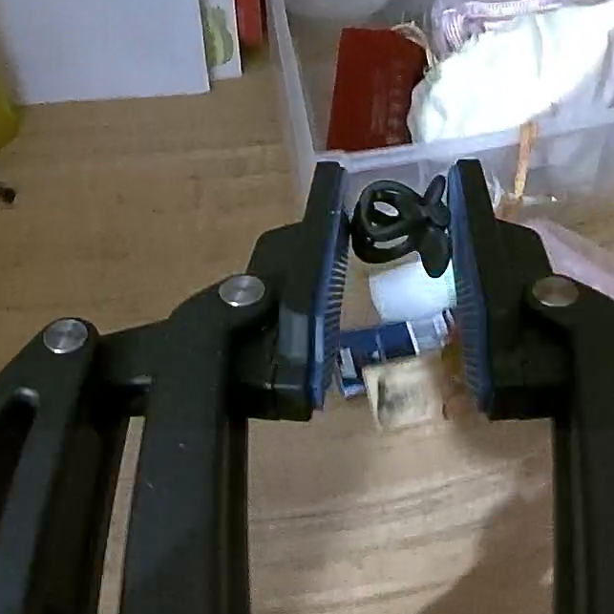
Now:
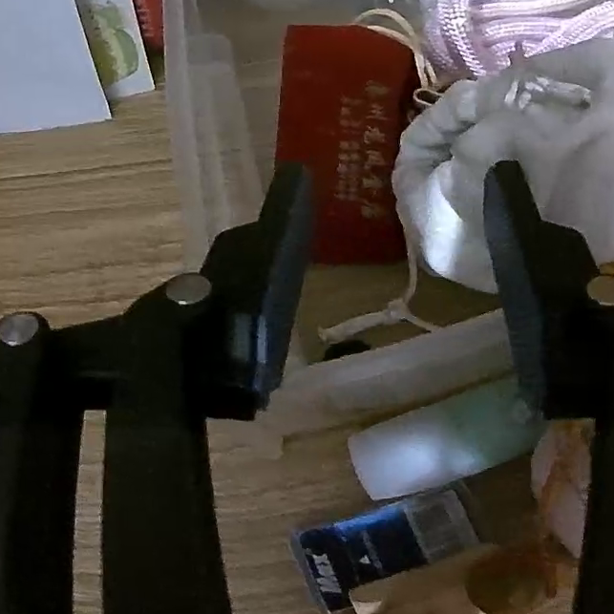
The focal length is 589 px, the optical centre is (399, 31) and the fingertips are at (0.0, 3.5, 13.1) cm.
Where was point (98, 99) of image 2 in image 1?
[203, 76]
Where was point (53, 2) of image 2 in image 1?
[181, 4]
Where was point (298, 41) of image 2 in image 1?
[349, 40]
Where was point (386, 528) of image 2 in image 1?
[392, 335]
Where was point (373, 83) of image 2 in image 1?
[399, 66]
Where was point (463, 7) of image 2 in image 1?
[460, 22]
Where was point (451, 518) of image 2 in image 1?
[437, 330]
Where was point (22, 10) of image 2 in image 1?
[160, 5]
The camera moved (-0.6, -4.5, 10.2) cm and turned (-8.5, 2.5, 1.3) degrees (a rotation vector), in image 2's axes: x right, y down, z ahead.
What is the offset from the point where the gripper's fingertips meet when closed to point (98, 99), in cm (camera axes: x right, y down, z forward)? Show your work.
In image 1: (203, 76)
Lens distortion: noticeable, but triangulation still works here
With the camera's turn undone = (203, 76) rotated by (8.5, -2.5, -1.3) degrees = (174, -7)
Shift in y = -7 - 99 = -106 px
Pixels from centre = -7 - 31 = -38 px
Depth = (focal length × move down - pixels from centre × move ahead) / shift = (589 × (-4.5) - (-38) × 10.2) / (-106) = (-2650.5 - (-387.6)) / (-106) = -2262.9 / (-106) = 21.3 cm
Right of the camera ≈ -12.1 cm
Down from the camera ≈ 2.8 cm
From the fingertips = (right, down, depth) - fingertips = (-12.1, 2.8, 21.3) - (0.0, 3.5, 13.1) = (-12.1, -0.7, 8.2) cm
Would the fingertips close on that exact spot? no
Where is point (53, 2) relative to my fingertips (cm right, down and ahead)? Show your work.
In image 1: (181, 4)
Lens distortion: too large to triangulate
Depth by eye ≈ 17.8 cm
Right of the camera ≈ -11.9 cm
Down from the camera ≈ -1.0 cm
From the fingertips = (right, down, depth) - fingertips = (-11.9, -1.0, 17.8) - (0.0, 3.5, 13.1) = (-11.9, -4.5, 4.7) cm
Would the fingertips close on that exact spot? no
